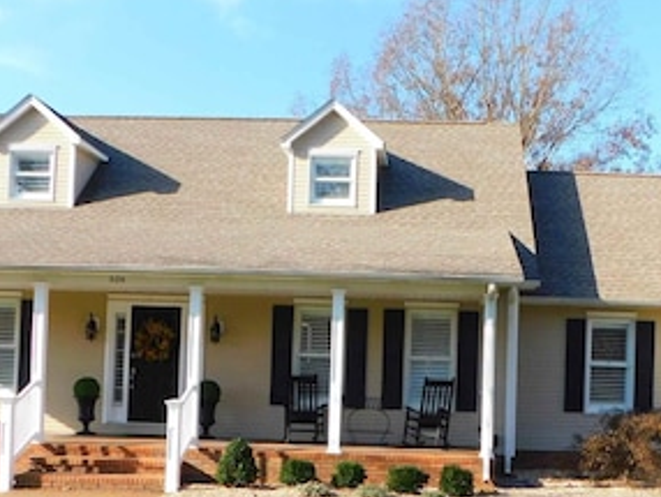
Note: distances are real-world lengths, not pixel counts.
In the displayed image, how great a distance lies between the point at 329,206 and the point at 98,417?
5269 millimetres

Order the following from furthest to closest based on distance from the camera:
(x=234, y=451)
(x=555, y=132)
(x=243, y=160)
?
(x=555, y=132), (x=243, y=160), (x=234, y=451)

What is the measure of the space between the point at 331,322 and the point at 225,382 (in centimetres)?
233

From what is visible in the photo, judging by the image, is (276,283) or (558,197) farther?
(558,197)

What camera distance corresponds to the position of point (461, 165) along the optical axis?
16188 millimetres

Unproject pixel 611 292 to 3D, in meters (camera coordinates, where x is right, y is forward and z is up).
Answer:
(4.62, 13.72, -0.71)

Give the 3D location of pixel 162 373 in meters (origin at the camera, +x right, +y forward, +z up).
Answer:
(-2.80, 14.50, -2.12)

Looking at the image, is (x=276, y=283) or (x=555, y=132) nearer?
(x=276, y=283)

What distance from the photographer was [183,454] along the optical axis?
11865 mm

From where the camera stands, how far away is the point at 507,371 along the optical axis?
43.2 feet

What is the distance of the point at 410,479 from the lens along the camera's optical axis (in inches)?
435

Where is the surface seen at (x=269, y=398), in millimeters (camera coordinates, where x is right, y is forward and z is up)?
(-998, 14000, -2479)

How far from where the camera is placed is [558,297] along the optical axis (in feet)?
44.9

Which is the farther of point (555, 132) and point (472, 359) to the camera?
point (555, 132)

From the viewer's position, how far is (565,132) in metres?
28.9

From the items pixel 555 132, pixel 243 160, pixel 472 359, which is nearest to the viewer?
pixel 472 359

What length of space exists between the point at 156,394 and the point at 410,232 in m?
5.04

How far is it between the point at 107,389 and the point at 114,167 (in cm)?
426

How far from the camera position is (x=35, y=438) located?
12689mm

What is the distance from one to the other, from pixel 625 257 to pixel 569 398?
2.79 metres

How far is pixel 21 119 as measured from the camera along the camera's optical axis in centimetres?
1560

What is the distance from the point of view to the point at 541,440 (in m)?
13.7

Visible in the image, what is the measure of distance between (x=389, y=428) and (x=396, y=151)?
18.2ft
